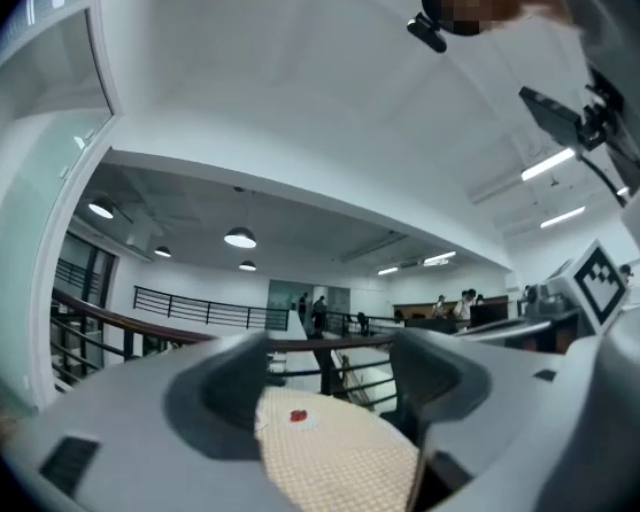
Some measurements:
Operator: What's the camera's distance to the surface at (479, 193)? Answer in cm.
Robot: 270.4 centimetres
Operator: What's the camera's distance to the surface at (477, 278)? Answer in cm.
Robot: 447.5 centimetres
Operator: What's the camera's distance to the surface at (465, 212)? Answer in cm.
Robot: 261.8 centimetres
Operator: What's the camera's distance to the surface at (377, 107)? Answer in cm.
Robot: 189.2 centimetres
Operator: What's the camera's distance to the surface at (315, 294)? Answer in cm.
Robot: 713.2 centimetres
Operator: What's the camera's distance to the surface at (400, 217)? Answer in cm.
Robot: 174.3 centimetres
